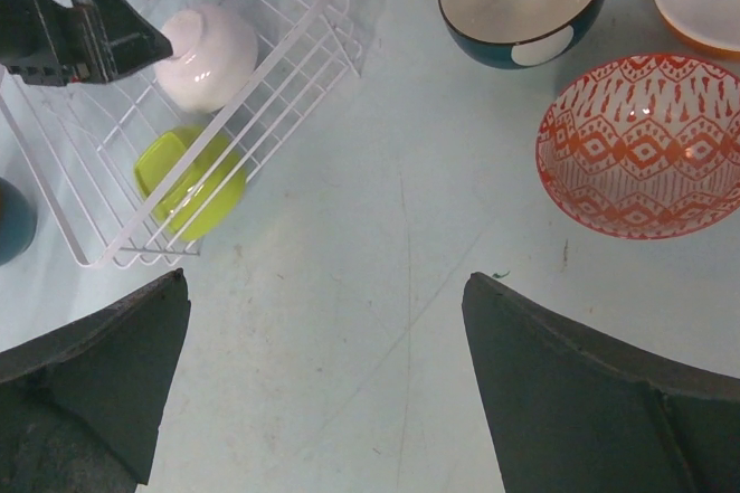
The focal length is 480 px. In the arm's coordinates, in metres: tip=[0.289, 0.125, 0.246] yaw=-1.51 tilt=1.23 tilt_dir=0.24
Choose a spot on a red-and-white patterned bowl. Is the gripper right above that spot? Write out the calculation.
Red-and-white patterned bowl: pixel (655, 142)
Spot straight below the gripper: (471, 335)
Gap right in the picture ~ 0.132 m
Gap up in the picture ~ 0.117 m
Picture right, in the arm's axes = (cos(yaw), sin(yaw)) = (cos(-1.51), sin(-1.51)) = (0.061, -0.998)
Picture up, in the arm's axes = (-sin(yaw), cos(yaw)) = (0.998, 0.061)
Move = gap right * picture right + gap up * picture up = 0.132 * (0.061, -0.998) + 0.117 * (0.998, 0.061) = (0.125, -0.125) m
New position = tip + move = (0.289, 0.125) + (0.125, -0.125) = (0.414, 0.000) m
Distance to move = sqrt(0.125**2 + (-0.125)**2) = 0.177 m
Lined up (within 0.02 m)? 0.177 >= 0.02, so no
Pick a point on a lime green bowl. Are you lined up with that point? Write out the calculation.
Lime green bowl: pixel (169, 148)
Spot straight below the gripper: (471, 335)
Gap right in the picture ~ -0.236 m
Gap up in the picture ~ 0.168 m
Picture right, in the arm's axes = (cos(yaw), sin(yaw)) = (cos(-1.51), sin(-1.51)) = (0.061, -0.998)
Picture up, in the arm's axes = (-sin(yaw), cos(yaw)) = (0.998, 0.061)
Move = gap right * picture right + gap up * picture up = -0.236 * (0.061, -0.998) + 0.168 * (0.998, 0.061) = (0.153, 0.246) m
New position = tip + move = (0.289, 0.125) + (0.153, 0.246) = (0.442, 0.371) m
Distance to move = sqrt(0.153**2 + 0.246**2) = 0.290 m
Lined up (within 0.02 m)? 0.290 >= 0.02, so no
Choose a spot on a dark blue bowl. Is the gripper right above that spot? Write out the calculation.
Dark blue bowl: pixel (521, 6)
Spot straight below the gripper: (471, 335)
Gap right in the picture ~ 0.065 m
Gap up in the picture ~ 0.251 m
Picture right, in the arm's axes = (cos(yaw), sin(yaw)) = (cos(-1.51), sin(-1.51)) = (0.061, -0.998)
Picture up, in the arm's axes = (-sin(yaw), cos(yaw)) = (0.998, 0.061)
Move = gap right * picture right + gap up * picture up = 0.065 * (0.061, -0.998) + 0.251 * (0.998, 0.061) = (0.254, -0.050) m
New position = tip + move = (0.289, 0.125) + (0.254, -0.050) = (0.543, 0.075) m
Distance to move = sqrt(0.254**2 + (-0.050)**2) = 0.259 m
Lined up (within 0.02 m)? 0.259 >= 0.02, so no
